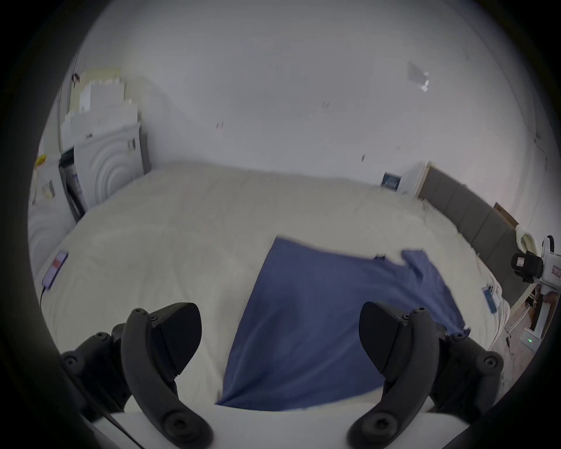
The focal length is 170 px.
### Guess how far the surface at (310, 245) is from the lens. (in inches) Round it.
About 18 inches from the camera.

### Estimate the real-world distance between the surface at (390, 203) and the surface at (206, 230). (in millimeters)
~960 millimeters

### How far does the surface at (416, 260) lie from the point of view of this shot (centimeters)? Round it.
The depth is 43 centimeters.

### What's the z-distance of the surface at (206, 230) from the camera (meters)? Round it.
Depth: 0.46 meters.

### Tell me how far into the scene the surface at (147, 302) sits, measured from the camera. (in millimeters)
Around 250 millimeters.

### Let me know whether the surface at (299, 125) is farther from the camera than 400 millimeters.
yep

